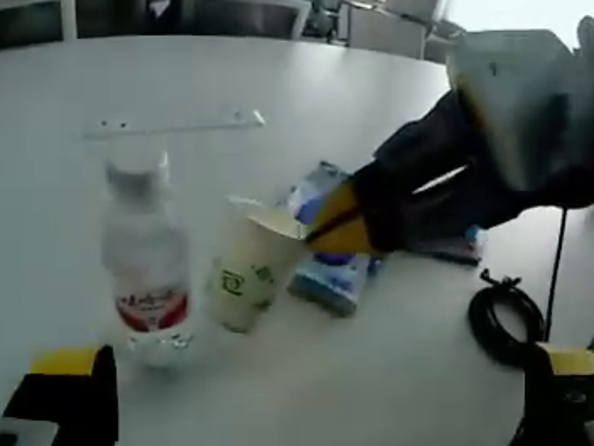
To set a cup down right next to the bottle at <145, 245>, which side of the image should it go on, left or right?
A: right
B: left
B: left
To tow the cup at <262, 249> over to the bottle at <145, 245>, which way should the robot drag it, left or right?
A: right
B: left
B: left
